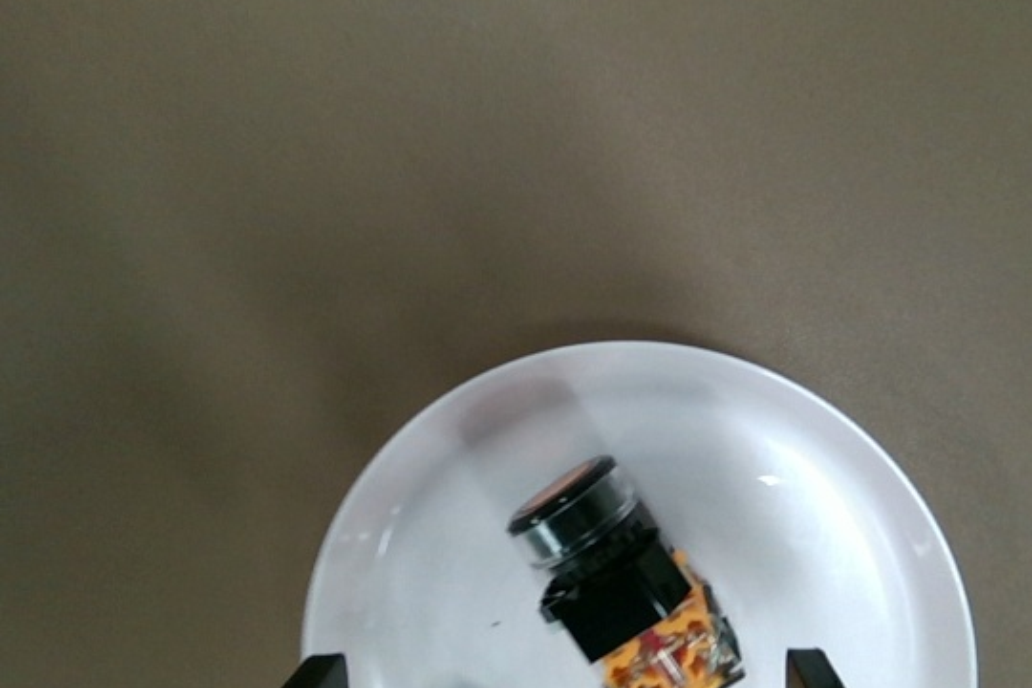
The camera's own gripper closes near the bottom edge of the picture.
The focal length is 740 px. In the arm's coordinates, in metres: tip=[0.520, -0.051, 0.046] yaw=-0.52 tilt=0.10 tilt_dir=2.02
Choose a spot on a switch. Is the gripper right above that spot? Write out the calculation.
Switch: at (622, 602)
Where the gripper would land: (581, 622)
Error right in the image: about 0.010 m
Error up in the image: about 0.006 m
Image right, in the arm's axes = (cos(yaw), sin(yaw)) = (cos(-0.52), sin(-0.52)) = (0.868, -0.497)
Image up, in the arm's axes = (-sin(yaw), cos(yaw)) = (0.497, 0.868)
Move = error right * image right + error up * image up = 0.010 * (0.868, -0.497) + 0.006 * (0.497, 0.868) = (0.012, 0.000) m
Goal = tip + move = (0.520, -0.051) + (0.012, 0.000) = (0.532, -0.051) m
Distance to move = sqrt(0.012^2 + 0.000^2) = 0.012 m
Lined up (within 0.02 m)? 0.012 < 0.02, so yes
